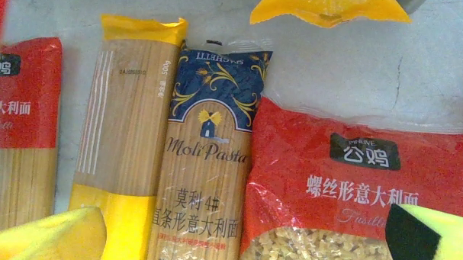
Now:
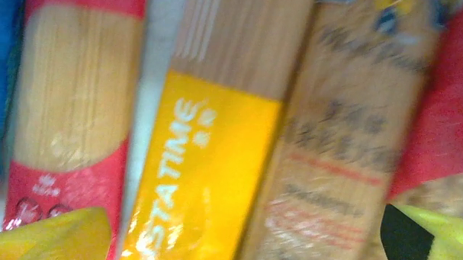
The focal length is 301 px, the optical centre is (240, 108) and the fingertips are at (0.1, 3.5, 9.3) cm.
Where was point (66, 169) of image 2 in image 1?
out of view
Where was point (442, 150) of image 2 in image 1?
[261, 213]
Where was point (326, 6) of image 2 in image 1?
[170, 124]
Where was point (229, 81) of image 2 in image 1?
[113, 186]
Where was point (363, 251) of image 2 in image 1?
out of view
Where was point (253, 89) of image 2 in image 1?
[130, 189]
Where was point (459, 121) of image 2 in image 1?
[265, 191]
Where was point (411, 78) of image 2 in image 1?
[232, 165]
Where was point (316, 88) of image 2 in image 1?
[169, 182]
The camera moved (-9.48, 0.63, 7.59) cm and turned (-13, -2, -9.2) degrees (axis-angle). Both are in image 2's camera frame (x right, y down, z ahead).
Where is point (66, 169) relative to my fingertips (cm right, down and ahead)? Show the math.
Same point in image 1: out of view, so can't triangulate
Estimated depth ~ 19.9 cm
Right of the camera = (x - centre x) * depth / focal length = (66 - 240) * 19.9 / 301 = -11.5 cm
Down from the camera = (y - centre y) * depth / focal length = (169 - 108) * 19.9 / 301 = 4.0 cm
From the fingertips = (right, down, depth) - fingertips = (-11.5, 4.0, 19.9) - (0.1, 3.5, 9.3) = (-11.6, 0.5, 10.6) cm
Between the fingers? no
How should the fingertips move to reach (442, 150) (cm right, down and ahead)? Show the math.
Same point in image 1: (261, 213)
Lens distortion: small
Corrected for the turn = (261, 213) rotated by (13, 2, 9.2) degrees = (259, 144)
Disparity in x = 259 - 442 = -183 px
Pixels from centre = 259 - 240 = 19 px
Depth = (focal length * move right - pixels from centre * move ahead) / disparity = (301 * (-9.48) - 19 * 7.59) / (-183) = (-2853.48 - 144.21) / (-183) = -2997.69 / (-183) = 16.4 cm
Right of the camera ~ 11.2 cm
Down from the camera ~ 2.3 cm
From the fingertips = (right, down, depth) - fingertips = (11.2, 2.3, 16.4) - (0.1, 3.5, 9.3) = (11.1, -1.2, 7.1) cm
Between the fingers? no
